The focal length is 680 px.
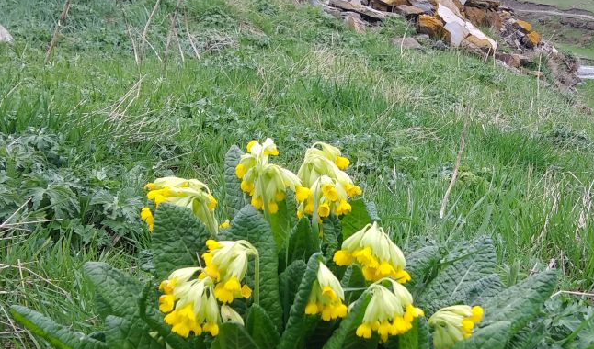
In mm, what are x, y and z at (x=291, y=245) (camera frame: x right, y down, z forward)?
(-7, 175, 1713)

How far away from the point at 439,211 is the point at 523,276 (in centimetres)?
62

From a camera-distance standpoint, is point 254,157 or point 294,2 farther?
point 294,2

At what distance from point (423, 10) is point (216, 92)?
7687 millimetres

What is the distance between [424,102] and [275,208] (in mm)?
4313

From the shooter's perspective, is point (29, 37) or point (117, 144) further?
point (29, 37)

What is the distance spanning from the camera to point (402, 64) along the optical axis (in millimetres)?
8127

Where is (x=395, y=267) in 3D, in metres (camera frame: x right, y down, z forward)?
(0.20, 0.19, 1.38)

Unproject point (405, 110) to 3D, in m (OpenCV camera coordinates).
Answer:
(0.85, -0.49, 5.19)

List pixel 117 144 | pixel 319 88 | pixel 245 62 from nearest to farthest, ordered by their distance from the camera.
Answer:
pixel 117 144, pixel 319 88, pixel 245 62

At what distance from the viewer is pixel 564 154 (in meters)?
4.59

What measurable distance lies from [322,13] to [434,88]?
372 centimetres

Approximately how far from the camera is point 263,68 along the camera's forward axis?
593 cm

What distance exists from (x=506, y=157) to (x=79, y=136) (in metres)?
2.56

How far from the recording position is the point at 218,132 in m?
4.07

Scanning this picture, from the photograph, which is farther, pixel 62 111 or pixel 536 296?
pixel 62 111

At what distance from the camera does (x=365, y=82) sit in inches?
234

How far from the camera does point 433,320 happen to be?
143 cm

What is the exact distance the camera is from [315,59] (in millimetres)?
6759

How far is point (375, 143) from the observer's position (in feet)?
13.6

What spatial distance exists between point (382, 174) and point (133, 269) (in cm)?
156

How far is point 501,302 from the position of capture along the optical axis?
5.20 ft

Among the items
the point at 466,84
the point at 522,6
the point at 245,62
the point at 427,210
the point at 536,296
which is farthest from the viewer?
the point at 522,6
